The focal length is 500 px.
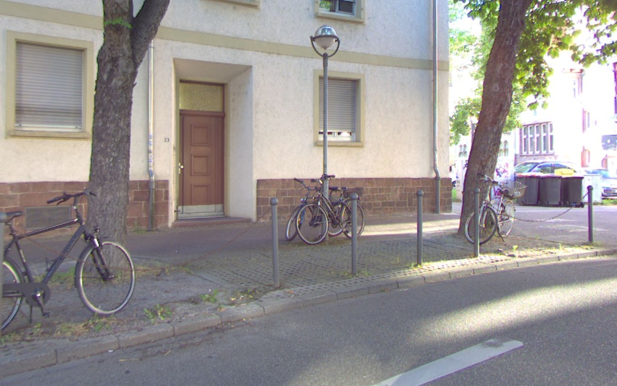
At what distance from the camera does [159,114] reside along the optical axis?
9.94 m

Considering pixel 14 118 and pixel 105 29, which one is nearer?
pixel 105 29

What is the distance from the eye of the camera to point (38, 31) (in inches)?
329

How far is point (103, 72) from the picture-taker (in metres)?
5.77

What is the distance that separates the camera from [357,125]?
42.5 ft

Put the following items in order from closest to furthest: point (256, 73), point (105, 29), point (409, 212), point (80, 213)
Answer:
point (80, 213) → point (105, 29) → point (256, 73) → point (409, 212)

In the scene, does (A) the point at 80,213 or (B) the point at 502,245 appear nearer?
(A) the point at 80,213

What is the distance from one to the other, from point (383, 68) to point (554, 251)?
6246 mm

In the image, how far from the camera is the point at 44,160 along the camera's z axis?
8564mm

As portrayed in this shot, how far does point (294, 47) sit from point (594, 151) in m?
38.2

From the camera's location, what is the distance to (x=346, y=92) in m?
12.8

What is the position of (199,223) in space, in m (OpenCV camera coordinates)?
(-2.30, 0.63, 10.56)

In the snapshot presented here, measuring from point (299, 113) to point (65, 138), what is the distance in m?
5.33

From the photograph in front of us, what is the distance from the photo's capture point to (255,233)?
953 centimetres

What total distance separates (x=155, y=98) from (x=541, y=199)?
13994 millimetres

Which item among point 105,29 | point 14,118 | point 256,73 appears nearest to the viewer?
point 105,29

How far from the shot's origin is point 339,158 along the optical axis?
1257 cm

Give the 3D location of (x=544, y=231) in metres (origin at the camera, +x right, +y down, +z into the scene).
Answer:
(4.69, 0.73, 10.84)

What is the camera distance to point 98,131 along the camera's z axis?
5841 mm

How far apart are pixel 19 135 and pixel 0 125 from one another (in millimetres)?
348

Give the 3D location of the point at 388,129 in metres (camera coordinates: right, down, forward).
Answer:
(2.03, -1.57, 13.25)

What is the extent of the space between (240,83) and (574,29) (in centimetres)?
821

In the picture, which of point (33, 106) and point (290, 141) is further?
point (290, 141)
